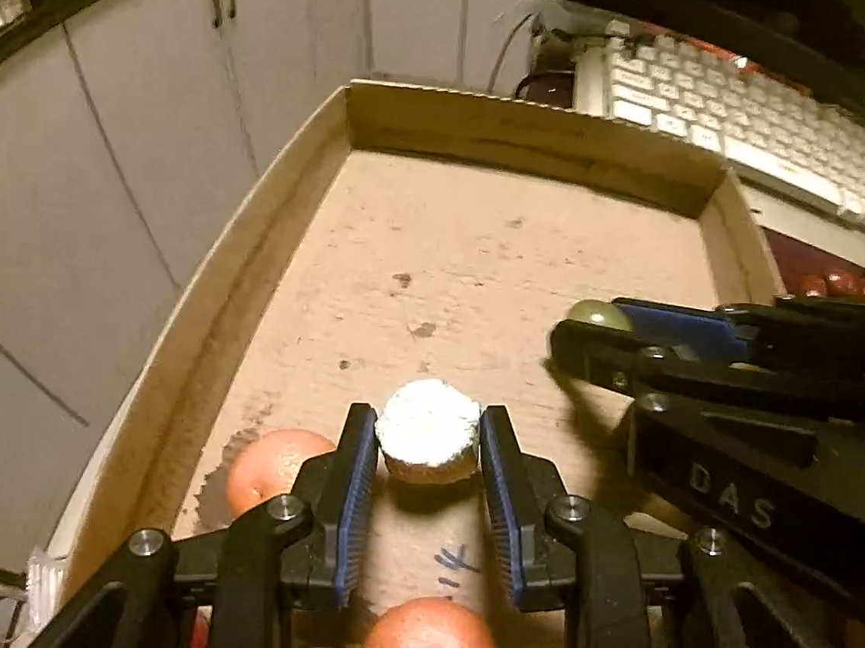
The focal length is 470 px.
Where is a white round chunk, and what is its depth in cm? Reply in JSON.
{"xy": [428, 429], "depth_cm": 11.8}
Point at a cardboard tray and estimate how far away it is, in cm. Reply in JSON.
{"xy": [296, 207], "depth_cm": 19.3}
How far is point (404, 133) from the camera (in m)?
0.23
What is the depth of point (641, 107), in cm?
24.7
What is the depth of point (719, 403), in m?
0.09
